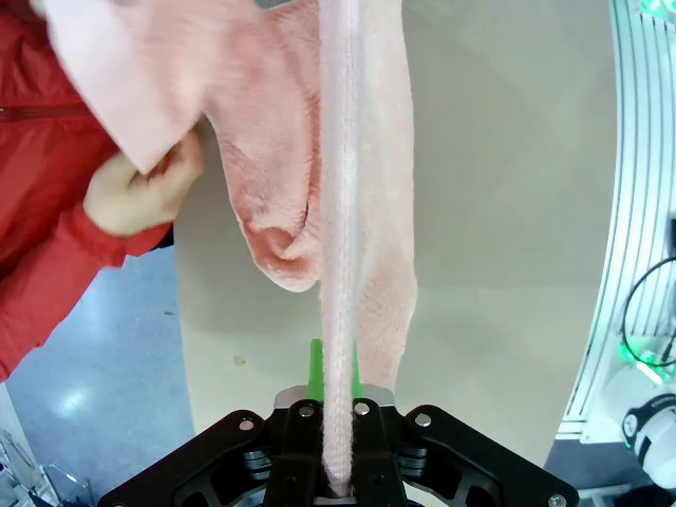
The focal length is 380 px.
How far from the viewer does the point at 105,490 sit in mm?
2203

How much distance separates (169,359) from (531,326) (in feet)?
5.57

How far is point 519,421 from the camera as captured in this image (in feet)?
1.60

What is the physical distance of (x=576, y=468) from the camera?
1541mm

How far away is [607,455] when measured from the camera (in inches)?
58.58

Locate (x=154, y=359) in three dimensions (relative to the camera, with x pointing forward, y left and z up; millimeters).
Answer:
(1731, 915, -501)

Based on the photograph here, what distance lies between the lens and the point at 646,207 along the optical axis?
50.6 centimetres

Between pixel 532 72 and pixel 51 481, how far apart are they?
432.3cm

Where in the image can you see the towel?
[344,191]

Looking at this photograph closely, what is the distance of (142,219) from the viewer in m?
0.35

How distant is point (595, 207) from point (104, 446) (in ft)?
9.30

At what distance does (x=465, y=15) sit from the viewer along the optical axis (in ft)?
1.27

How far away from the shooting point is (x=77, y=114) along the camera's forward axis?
325 millimetres

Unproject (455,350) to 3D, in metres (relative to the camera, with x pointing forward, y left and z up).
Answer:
(0.484, -0.157, -0.120)

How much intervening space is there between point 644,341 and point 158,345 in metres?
1.87

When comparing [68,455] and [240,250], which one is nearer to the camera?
[240,250]

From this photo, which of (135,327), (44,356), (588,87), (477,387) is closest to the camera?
(588,87)
